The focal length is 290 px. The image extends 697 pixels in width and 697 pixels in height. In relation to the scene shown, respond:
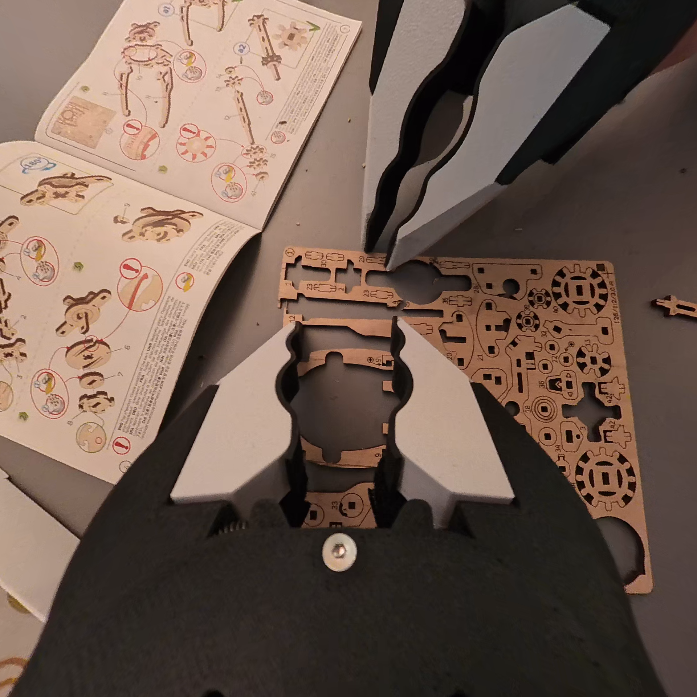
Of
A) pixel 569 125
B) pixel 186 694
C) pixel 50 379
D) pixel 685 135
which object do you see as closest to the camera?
pixel 186 694

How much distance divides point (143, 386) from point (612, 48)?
20.4cm

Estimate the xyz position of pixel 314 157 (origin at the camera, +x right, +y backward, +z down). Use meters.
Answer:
(-0.020, -0.174, -0.114)

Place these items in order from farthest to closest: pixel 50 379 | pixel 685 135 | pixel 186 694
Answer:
pixel 685 135, pixel 50 379, pixel 186 694

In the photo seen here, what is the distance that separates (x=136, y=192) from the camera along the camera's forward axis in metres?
0.157

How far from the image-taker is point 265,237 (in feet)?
0.541

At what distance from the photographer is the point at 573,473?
14.6cm

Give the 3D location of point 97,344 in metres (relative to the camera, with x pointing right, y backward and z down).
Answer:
(-0.121, -0.141, -0.002)

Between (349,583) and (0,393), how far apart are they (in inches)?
7.76

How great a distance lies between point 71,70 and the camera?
175 mm

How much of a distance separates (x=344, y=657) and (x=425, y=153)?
0.594 ft

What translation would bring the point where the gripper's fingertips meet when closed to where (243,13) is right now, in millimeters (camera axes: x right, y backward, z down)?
(-66, -32, -197)

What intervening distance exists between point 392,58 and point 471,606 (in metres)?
0.161

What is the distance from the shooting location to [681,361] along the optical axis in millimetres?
160

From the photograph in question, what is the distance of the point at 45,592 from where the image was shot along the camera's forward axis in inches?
4.33

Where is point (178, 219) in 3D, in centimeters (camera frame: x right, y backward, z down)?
(-8.8, -15.1, -6.7)

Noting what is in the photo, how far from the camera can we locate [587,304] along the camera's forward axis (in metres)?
0.161

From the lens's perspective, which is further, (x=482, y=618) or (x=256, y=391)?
(x=256, y=391)

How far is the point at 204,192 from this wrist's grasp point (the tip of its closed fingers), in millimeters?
110

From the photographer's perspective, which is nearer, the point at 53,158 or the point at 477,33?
the point at 477,33

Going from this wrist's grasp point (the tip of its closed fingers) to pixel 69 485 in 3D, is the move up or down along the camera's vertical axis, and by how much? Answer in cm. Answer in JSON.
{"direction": "down", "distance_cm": 8.1}

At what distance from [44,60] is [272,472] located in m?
0.282

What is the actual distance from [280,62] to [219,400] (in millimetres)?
213

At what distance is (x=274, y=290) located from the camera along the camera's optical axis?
0.160 metres

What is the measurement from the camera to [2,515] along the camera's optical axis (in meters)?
0.124

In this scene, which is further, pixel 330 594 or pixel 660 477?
pixel 660 477

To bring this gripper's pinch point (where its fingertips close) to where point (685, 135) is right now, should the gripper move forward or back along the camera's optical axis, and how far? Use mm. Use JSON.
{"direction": "forward", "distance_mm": 30}
